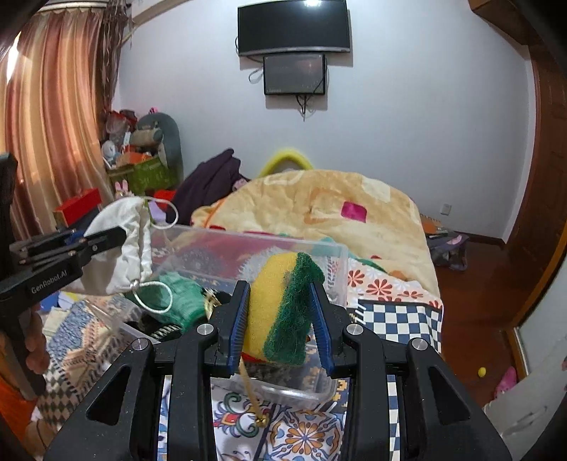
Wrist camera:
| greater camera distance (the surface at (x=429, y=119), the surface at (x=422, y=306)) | The surface at (x=429, y=119). |
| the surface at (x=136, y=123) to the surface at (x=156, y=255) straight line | 1.89 m. |
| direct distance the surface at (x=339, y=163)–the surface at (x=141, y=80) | 1.87 m. |
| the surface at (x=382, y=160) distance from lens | 1.32 m. |
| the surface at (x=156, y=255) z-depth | 0.28 m. |
